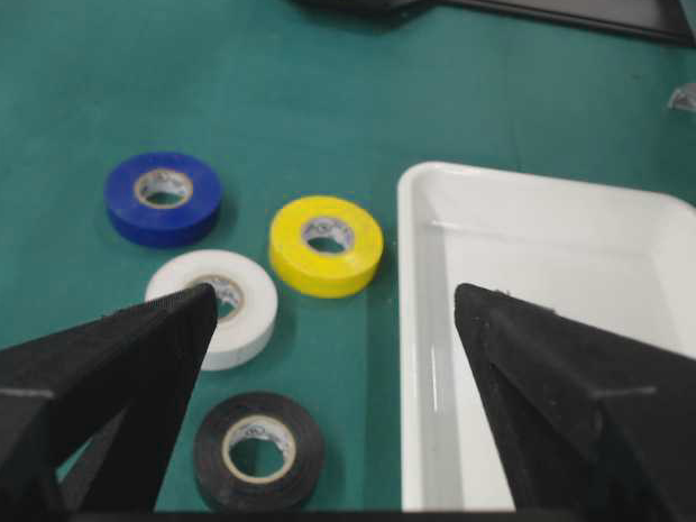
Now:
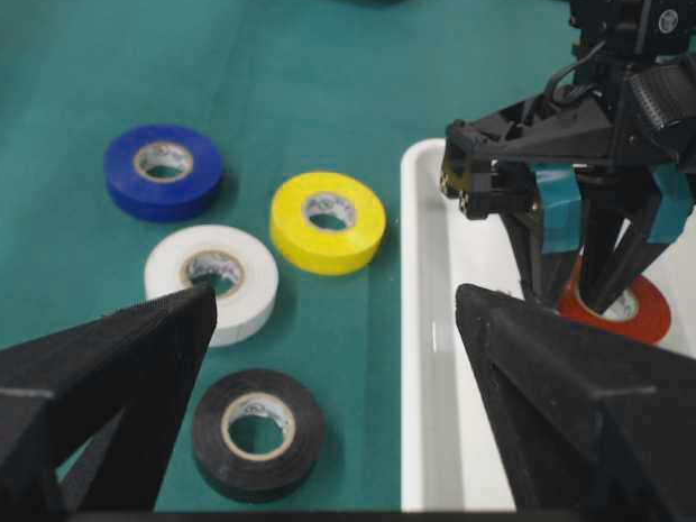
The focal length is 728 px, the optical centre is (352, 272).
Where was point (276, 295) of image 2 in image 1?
[276, 319]
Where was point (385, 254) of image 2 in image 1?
[383, 276]
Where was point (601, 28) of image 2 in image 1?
moved
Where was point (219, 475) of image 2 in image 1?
[220, 498]
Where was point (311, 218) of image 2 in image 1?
[309, 241]
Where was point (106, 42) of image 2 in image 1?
[106, 72]
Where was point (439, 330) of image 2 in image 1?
[438, 351]
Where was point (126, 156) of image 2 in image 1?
[126, 184]
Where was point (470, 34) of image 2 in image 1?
[464, 59]
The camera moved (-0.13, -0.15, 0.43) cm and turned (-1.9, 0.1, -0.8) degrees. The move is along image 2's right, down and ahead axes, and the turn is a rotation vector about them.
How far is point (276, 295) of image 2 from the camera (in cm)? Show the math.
Same point in image 1: (276, 319)
Lens distortion: small
Without the rotation = (276, 319) rotated by (1.9, -0.1, 0.8) degrees = (274, 294)
Parallax in x = 274 − 276 = -2 px, too small to triangulate
Depth ≈ 43.3 cm
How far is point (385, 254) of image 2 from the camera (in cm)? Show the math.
Same point in image 1: (383, 276)
Lens distortion: small
Without the rotation = (383, 276) rotated by (1.9, -0.1, 0.8) degrees = (382, 252)
Parallax in x = 382 − 385 = -3 px, too small to triangulate
Depth ≈ 46.9 cm
